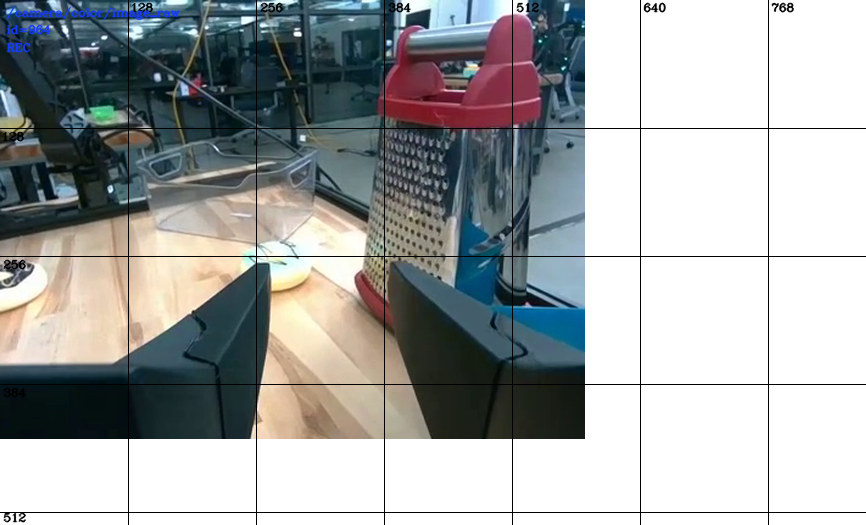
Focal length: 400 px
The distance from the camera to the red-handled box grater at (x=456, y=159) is 271 mm.
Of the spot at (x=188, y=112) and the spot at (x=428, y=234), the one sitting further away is the spot at (x=188, y=112).
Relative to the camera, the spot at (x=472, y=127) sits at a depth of 260 mm.
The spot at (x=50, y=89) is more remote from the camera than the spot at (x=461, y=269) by 289 mm.
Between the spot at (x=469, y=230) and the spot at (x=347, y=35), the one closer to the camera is the spot at (x=469, y=230).
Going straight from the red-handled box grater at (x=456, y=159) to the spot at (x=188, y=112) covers 4520 mm.
